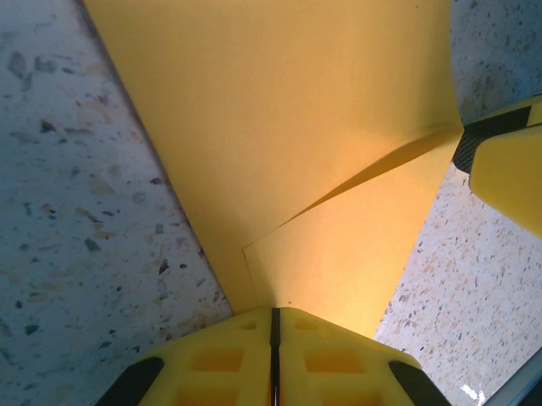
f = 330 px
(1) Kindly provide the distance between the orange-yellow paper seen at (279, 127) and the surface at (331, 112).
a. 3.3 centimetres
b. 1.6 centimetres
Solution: b
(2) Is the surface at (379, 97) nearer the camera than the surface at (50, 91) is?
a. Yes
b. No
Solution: b
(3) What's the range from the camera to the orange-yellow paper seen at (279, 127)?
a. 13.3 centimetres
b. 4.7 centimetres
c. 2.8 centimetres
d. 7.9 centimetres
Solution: d
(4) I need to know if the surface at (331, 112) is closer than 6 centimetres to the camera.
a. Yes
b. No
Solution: b
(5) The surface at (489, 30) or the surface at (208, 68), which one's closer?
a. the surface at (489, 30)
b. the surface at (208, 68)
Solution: b
